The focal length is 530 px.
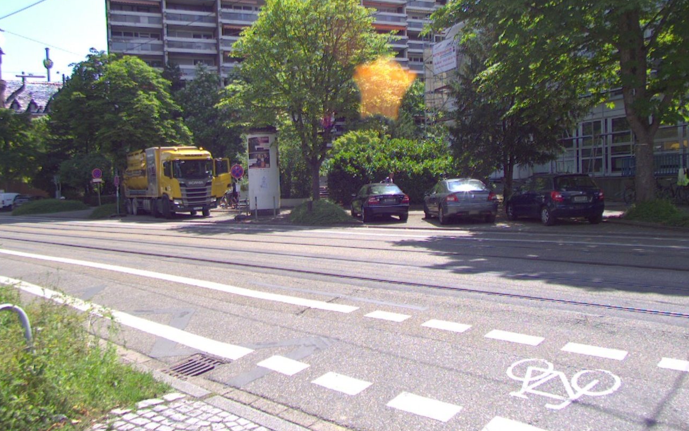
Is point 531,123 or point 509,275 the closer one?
point 509,275

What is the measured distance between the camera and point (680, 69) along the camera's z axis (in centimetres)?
1795

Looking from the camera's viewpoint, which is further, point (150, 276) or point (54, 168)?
point (54, 168)

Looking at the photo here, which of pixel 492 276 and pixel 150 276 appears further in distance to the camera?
pixel 150 276

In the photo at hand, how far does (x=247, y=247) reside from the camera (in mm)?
11969

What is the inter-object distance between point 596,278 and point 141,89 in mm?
32202

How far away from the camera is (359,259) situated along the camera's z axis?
973cm

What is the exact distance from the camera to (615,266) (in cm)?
814

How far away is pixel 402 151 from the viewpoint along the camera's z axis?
29942 millimetres

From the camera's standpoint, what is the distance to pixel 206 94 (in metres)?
44.9

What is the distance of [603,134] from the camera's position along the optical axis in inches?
1186

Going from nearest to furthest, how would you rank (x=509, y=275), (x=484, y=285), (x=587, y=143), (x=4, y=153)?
(x=484, y=285) < (x=509, y=275) < (x=587, y=143) < (x=4, y=153)

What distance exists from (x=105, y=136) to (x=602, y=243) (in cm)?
2986

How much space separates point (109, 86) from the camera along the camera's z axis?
3315 centimetres

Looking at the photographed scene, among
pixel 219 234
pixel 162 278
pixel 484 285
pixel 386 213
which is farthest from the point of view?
pixel 386 213

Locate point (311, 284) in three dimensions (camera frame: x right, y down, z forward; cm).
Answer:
(-49, 96, 774)

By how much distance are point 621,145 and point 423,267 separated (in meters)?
26.8

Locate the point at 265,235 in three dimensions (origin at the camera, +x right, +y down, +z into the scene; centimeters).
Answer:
(-224, 54, 1476)

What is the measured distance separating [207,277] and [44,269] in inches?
152

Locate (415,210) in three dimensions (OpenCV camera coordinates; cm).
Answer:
(301, -23, 2321)

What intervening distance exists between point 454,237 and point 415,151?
16.7 m

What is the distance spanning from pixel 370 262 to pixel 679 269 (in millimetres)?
4433

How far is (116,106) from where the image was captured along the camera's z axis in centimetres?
3370
